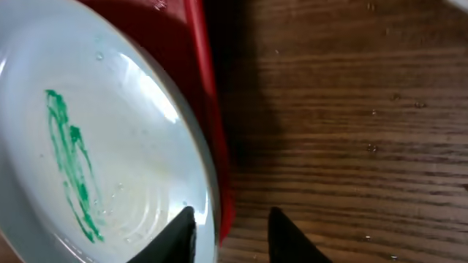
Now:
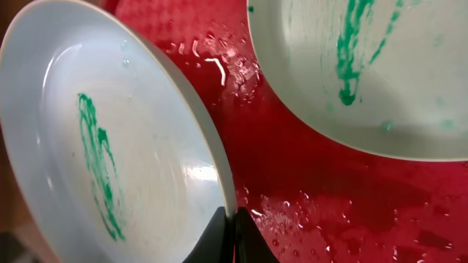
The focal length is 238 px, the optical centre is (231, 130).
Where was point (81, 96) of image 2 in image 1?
moved
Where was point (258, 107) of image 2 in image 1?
out of view
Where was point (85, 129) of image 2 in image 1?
moved
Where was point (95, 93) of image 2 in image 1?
moved
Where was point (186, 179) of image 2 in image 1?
moved
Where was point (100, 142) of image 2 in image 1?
moved
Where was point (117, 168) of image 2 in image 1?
moved
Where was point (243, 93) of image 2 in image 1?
out of view
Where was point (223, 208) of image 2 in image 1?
on the gripper
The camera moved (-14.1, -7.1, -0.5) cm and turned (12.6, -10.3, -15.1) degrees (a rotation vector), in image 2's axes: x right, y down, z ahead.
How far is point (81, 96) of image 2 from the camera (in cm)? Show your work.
Match in image 1: it moved, so can't triangulate
Depth by eye ≈ 12.4 cm
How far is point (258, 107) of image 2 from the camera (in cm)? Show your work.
Match in image 1: out of view, so can't triangulate
Depth by eye ≈ 19.2 cm
